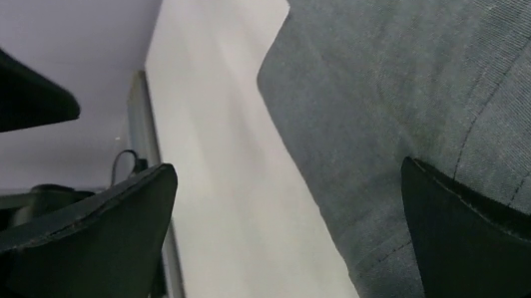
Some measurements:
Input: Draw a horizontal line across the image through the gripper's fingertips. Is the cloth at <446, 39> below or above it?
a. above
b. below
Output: a
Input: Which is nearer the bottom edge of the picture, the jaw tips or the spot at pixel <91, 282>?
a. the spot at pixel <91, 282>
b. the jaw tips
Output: a
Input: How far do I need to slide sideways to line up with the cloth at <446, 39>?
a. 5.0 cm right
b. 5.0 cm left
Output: a
